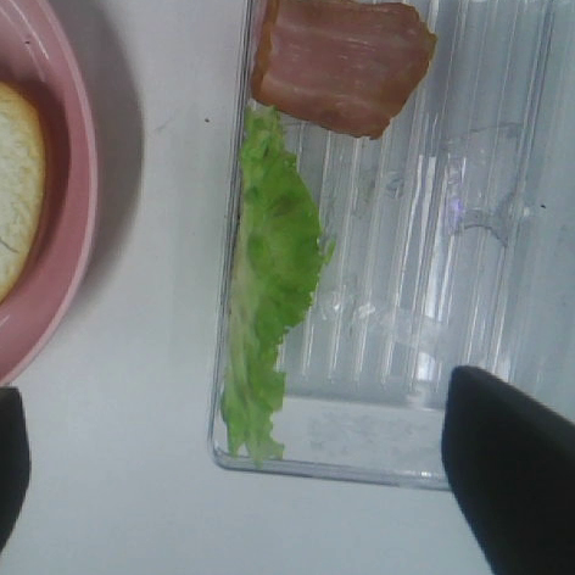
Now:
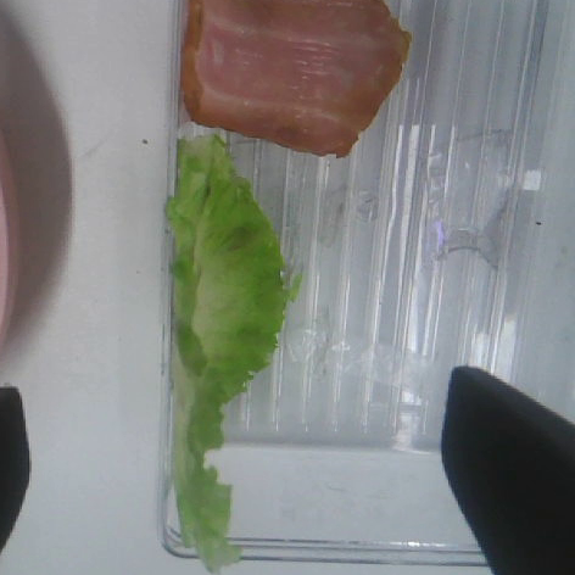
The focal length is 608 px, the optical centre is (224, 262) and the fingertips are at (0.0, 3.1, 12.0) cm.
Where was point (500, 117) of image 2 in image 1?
[511, 111]
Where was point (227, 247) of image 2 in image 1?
[273, 212]
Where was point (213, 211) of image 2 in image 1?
[266, 175]
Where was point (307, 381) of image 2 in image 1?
[335, 339]
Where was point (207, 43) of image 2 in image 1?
[267, 37]
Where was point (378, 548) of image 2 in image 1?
[394, 475]
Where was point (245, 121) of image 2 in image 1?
[294, 104]
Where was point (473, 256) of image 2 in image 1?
[485, 233]
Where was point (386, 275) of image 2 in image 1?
[409, 247]
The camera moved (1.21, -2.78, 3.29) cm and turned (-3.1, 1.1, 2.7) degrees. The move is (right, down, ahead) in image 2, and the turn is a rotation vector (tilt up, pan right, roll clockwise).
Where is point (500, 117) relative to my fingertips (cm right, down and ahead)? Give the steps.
Match in image 1: (511, 111)
Lens distortion: small
Corrected for the turn = (511, 111) rotated by (3.1, -1.1, -2.7) degrees = (493, 64)
Shift in y = 64 - 117 = -53 px
Pixels from centre = 64 - 262 = -198 px
Depth = (focal length × move down - pixels from centre × move ahead) / shift = (608 × (-2.78) - (-198) × 3.29) / (-53) = (-1690.24 - (-651.42)) / (-53) = -1038.82 / (-53) = 19.6 cm
Right of the camera = (x - centre x) × depth / focal length = (500 - 224) × 19.6 / 608 = 8.9 cm
Down from the camera = (y - centre y) × depth / focal length = (117 - 262) × 19.6 / 608 = -4.7 cm
Offset = (right, down, depth) - fingertips = (8.9, -4.7, 19.6) - (0.0, 3.1, 12.0) = (8.9, -7.8, 7.6) cm
Between the fingers? no
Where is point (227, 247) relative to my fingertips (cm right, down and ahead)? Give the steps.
Match in image 1: (273, 212)
Lens distortion: small
Corrected for the turn = (273, 212) rotated by (3.1, -1.1, -2.7) degrees = (258, 177)
Shift in y = 177 - 247 = -70 px
Pixels from centre = 177 - 262 = -85 px
Depth = (focal length × move down - pixels from centre × move ahead) / shift = (608 × (-2.78) - (-85) × 3.29) / (-70) = (-1690.24 - (-279.65)) / (-70) = -1410.59 / (-70) = 20.2 cm
Right of the camera = (x - centre x) × depth / focal length = (227 - 224) × 20.2 / 608 = 0.1 cm
Down from the camera = (y - centre y) × depth / focal length = (247 - 262) × 20.2 / 608 = -0.5 cm
Offset = (right, down, depth) - fingertips = (0.1, -0.5, 20.2) - (0.0, 3.1, 12.0) = (0.1, -3.6, 8.2) cm
Between the fingers? no
